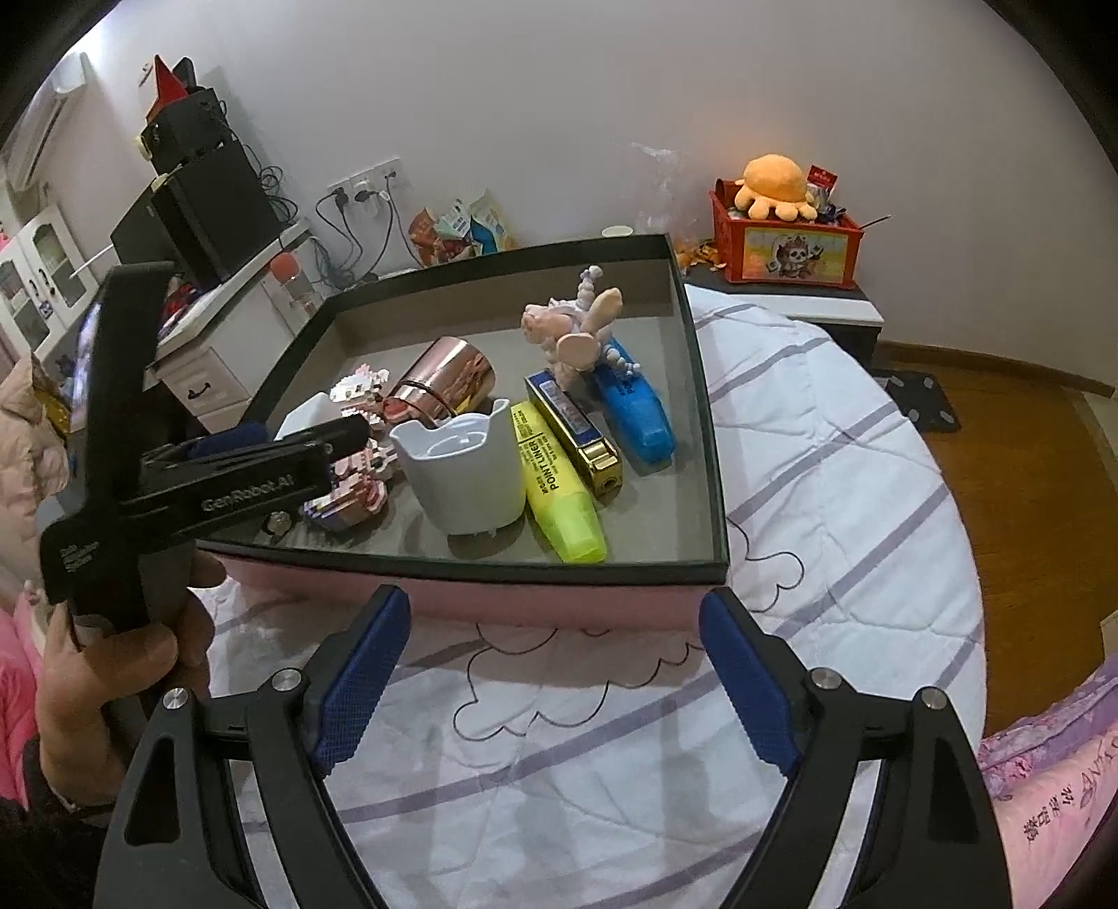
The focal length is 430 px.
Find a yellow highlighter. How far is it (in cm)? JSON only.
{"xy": [560, 490], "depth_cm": 19.3}
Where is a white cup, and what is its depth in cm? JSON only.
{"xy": [465, 469], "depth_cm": 17.6}
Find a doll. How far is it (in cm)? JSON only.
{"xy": [574, 329], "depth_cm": 19.1}
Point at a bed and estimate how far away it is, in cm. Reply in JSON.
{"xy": [839, 490], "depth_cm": 17.7}
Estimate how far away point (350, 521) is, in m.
0.221
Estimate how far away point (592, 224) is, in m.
0.981
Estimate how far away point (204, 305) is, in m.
0.727
